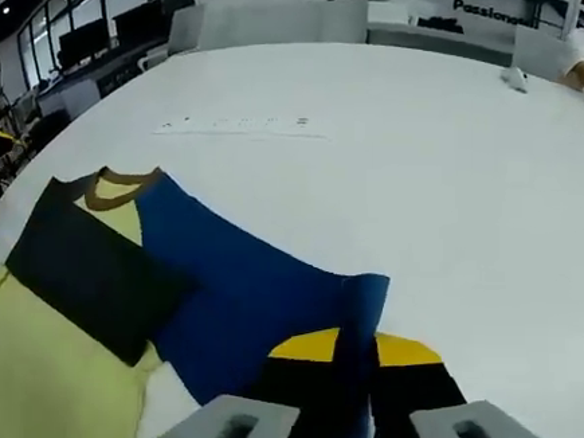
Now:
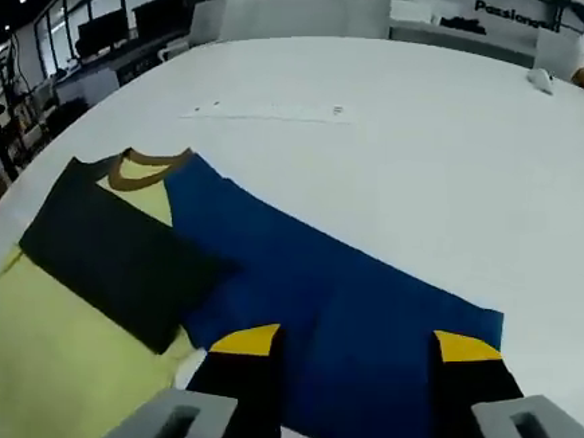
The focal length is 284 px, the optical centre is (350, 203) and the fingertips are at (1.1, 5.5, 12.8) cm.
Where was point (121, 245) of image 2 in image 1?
[97, 264]
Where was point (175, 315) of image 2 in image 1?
[143, 330]
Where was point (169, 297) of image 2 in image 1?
[140, 314]
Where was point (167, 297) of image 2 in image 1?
[138, 314]
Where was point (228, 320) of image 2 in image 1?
[193, 335]
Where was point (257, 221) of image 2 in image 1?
[220, 238]
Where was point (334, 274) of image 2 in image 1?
[289, 289]
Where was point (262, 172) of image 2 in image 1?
[228, 189]
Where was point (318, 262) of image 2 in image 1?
[274, 278]
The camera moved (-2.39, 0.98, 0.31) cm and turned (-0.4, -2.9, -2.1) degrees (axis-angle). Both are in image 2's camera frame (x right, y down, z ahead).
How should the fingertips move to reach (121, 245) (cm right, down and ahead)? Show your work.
Match in image 1: (97, 264)
Lens distortion: too large to triangulate
Depth: about 18.9 cm
Right of the camera: about -20.4 cm
Down from the camera: about 3.7 cm
From the fingertips = (right, down, depth) - fingertips = (-20.4, 3.7, 18.9) - (1.1, 5.5, 12.8) = (-21.5, -1.8, 6.1) cm
Between the fingers? no
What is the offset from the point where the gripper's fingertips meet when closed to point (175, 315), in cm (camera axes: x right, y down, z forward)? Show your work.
Match in image 1: (143, 330)
Lens distortion: too large to triangulate
Depth: about 14.6 cm
Right of the camera: about -11.2 cm
Down from the camera: about 7.1 cm
From the fingertips = (right, down, depth) - fingertips = (-11.2, 7.1, 14.6) - (1.1, 5.5, 12.8) = (-12.3, 1.6, 1.8) cm
Between the fingers? no
